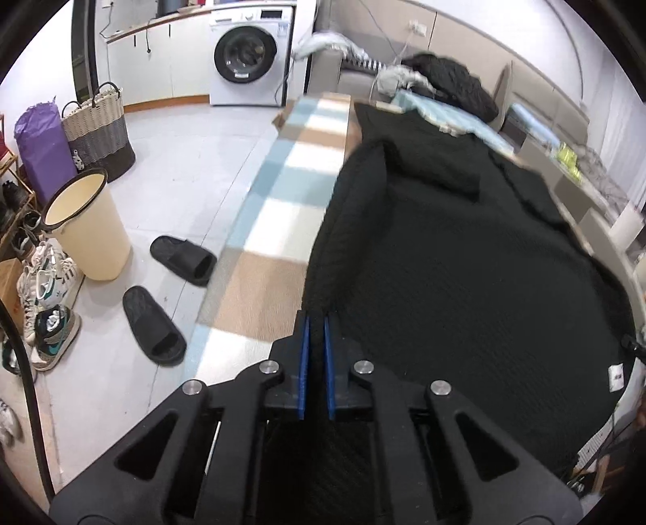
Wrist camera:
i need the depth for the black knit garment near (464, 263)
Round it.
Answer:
0.2 metres
